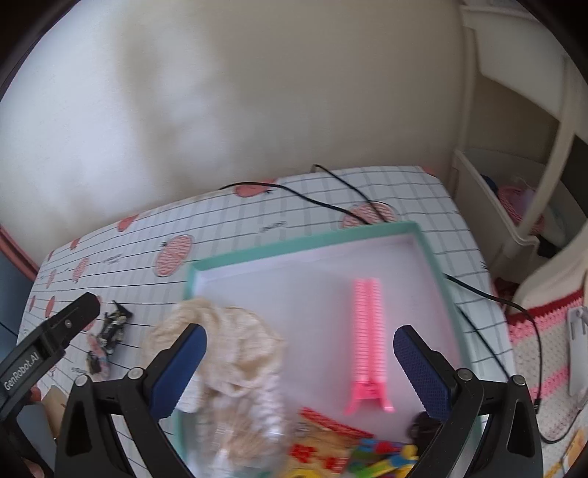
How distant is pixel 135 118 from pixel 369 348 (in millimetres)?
489

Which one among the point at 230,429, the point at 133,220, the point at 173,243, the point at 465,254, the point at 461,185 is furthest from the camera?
the point at 133,220

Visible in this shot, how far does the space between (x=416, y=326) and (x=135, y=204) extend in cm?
59.3

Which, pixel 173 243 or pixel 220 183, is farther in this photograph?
pixel 220 183

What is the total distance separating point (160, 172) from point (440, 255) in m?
0.50

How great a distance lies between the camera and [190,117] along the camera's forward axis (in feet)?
0.96

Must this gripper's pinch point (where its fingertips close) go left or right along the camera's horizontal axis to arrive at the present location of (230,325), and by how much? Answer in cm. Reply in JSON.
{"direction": "left", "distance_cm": 5.2}

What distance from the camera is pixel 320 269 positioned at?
21.4 centimetres

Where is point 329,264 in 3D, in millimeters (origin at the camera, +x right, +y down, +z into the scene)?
(29, 5, 215)

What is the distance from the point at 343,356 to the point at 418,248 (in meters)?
0.12

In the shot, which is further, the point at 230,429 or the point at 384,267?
the point at 384,267

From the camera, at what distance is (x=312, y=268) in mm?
216

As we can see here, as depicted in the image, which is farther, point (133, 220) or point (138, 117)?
point (133, 220)

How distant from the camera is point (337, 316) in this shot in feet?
0.61

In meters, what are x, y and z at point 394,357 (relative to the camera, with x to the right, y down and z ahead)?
(0.076, 0.078, 0.156)

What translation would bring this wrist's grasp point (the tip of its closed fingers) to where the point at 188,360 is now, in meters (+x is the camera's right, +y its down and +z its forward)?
(-0.049, 0.008, -0.045)

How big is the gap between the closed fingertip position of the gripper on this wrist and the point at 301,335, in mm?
60

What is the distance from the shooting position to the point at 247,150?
1.165ft

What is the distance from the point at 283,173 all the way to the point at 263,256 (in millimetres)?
235

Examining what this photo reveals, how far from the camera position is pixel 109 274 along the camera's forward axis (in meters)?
0.29

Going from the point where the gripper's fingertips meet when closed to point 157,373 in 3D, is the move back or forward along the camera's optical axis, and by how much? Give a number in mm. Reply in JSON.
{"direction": "back", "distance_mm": 66}

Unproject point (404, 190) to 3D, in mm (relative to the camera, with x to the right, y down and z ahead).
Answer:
(139, -91, 265)

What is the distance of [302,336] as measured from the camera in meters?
0.18

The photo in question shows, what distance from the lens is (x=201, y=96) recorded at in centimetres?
26.4

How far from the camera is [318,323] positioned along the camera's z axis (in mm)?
186

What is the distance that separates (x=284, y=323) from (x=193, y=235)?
0.19 meters

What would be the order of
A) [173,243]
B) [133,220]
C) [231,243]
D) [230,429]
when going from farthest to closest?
1. [133,220]
2. [173,243]
3. [231,243]
4. [230,429]
